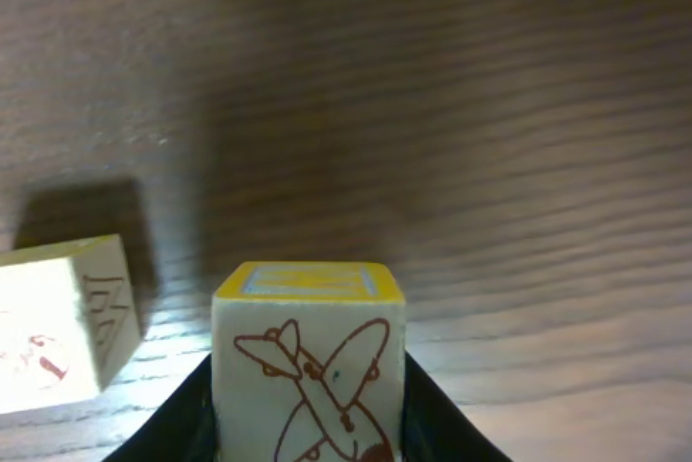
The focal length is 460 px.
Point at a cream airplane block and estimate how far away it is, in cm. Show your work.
Pixel: (307, 350)
Edge pixels: (212, 370), (404, 370)
Size in pixels = 404 - 212 = 192 px
Physical size: about 2.9 cm
Depth = focal length * physical size / size in pixels = 460 * 2.9 / 192 = 6.9 cm
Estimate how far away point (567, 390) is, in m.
0.128
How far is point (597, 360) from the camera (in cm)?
12.7
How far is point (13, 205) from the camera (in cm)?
11.9
